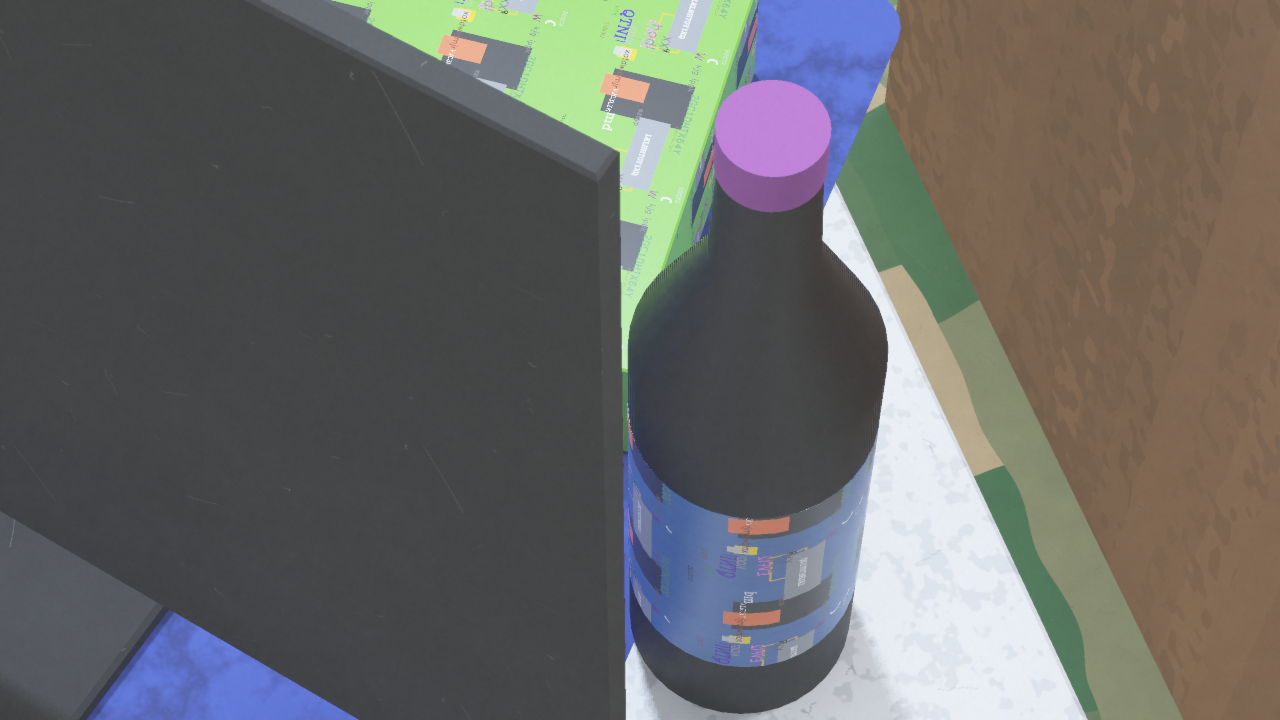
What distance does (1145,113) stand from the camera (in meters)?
1.441

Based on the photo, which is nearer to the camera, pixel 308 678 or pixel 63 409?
pixel 63 409

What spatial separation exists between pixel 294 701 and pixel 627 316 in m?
0.173

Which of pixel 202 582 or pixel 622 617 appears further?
pixel 202 582

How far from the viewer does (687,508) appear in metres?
0.900

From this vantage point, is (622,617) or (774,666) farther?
(774,666)

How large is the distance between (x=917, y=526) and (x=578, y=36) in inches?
8.40

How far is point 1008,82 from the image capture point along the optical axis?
63.98 inches

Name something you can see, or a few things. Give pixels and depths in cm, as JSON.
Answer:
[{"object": "bottle", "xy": [752, 425], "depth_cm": 85.3}]

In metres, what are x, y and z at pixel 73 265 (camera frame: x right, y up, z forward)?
(-0.141, 0.023, 0.752)

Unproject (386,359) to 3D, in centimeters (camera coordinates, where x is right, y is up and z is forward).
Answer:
(-5.8, 0.0, 69.0)

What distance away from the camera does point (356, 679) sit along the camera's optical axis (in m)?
0.891

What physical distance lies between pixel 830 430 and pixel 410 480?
16.4cm

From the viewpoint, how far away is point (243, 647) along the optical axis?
929 mm

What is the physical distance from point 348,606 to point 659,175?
0.268 m

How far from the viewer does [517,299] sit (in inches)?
24.69

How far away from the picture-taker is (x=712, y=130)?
1.075 metres

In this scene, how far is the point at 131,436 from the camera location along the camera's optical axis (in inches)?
32.67
